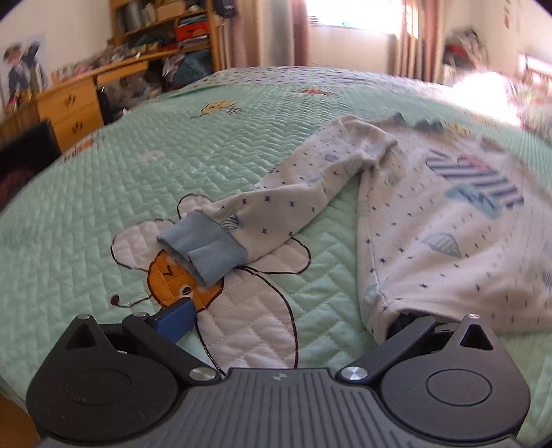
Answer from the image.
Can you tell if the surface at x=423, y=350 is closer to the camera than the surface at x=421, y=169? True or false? true
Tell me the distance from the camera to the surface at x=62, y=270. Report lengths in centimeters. 17.1
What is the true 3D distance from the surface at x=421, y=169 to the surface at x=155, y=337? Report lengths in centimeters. 31.9
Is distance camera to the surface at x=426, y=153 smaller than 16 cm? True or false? false
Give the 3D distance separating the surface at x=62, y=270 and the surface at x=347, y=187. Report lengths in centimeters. 28.9
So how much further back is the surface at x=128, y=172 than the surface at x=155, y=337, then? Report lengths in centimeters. 23.4
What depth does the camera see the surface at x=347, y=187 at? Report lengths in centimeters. 25.0
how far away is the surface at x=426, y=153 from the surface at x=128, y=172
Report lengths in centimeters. 43.2
